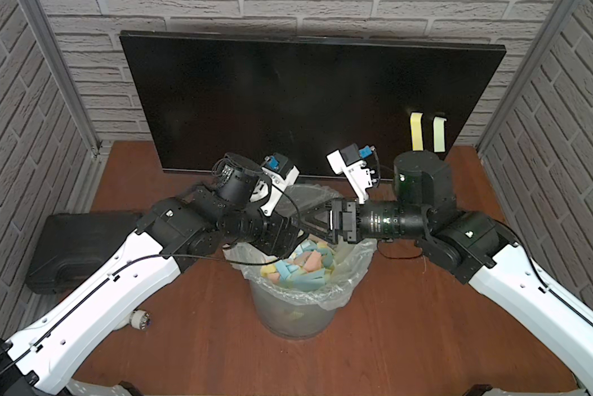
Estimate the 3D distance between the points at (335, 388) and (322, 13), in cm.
81.6
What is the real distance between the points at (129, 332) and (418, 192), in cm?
67.8
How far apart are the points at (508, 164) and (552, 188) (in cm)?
19.0
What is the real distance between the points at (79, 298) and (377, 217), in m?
0.393
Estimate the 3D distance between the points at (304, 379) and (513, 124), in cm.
86.9
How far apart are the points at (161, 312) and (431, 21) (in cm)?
91.6
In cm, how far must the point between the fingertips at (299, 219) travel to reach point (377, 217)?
12.8
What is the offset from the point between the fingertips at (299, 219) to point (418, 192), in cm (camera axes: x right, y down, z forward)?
14.4, -4.5, -12.5
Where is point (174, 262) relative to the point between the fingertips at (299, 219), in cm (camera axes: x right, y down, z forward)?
-15.9, 3.5, -18.4
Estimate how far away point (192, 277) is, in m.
0.961
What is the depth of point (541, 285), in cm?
46.1
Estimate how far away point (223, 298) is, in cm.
92.6
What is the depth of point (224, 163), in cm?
53.0
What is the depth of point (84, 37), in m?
0.996
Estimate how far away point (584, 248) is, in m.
0.866
